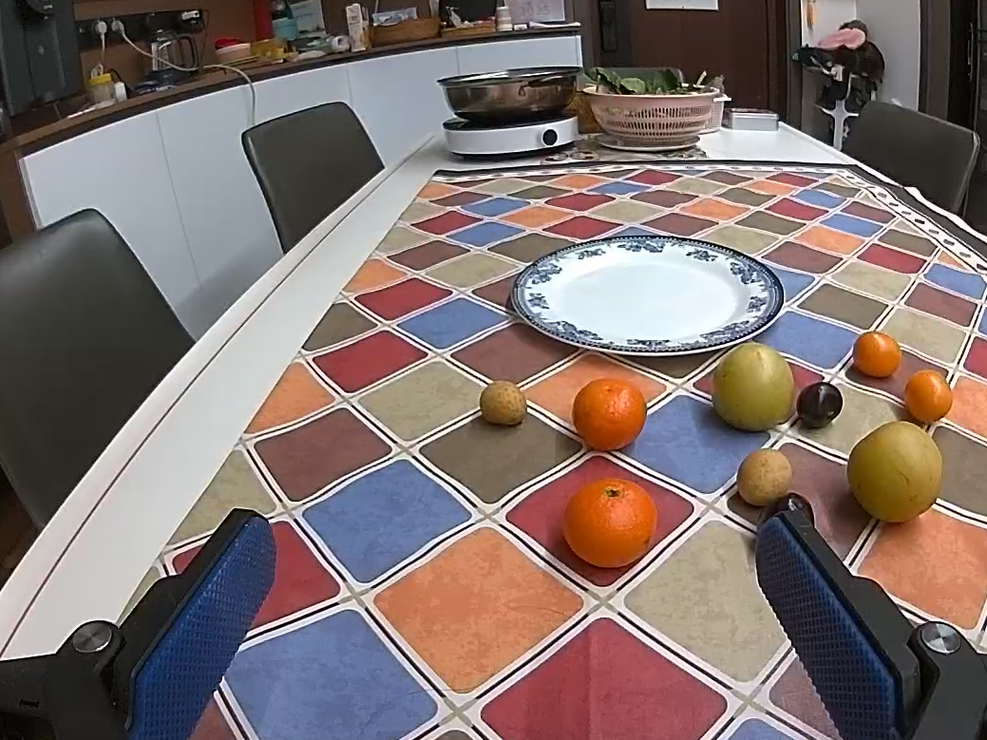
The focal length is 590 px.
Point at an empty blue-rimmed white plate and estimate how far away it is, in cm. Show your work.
Position in the image: (645, 296)
Opposite edges: (509, 294), (785, 294)
Span in the image = 785 − 509 = 276 px
True span ≈ 21.9 cm
Depth = focal length × true span / span in the image = 590 × 21.9 / 276 = 46.8 cm
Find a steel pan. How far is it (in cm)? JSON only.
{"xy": [509, 108], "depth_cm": 94.2}
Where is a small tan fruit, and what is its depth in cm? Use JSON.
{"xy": [764, 476], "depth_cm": 25.2}
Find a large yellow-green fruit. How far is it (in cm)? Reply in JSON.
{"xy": [895, 471], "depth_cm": 22.1}
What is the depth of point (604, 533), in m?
0.230
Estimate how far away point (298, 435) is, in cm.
34.6
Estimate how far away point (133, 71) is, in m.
1.270
